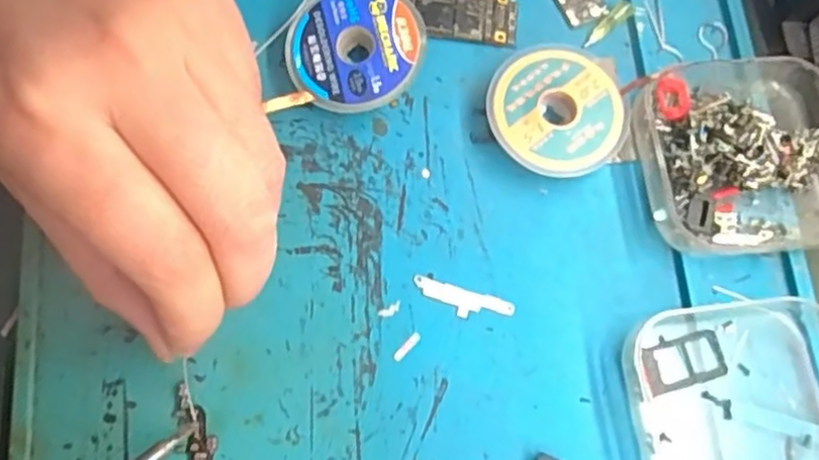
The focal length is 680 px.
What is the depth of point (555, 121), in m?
0.222
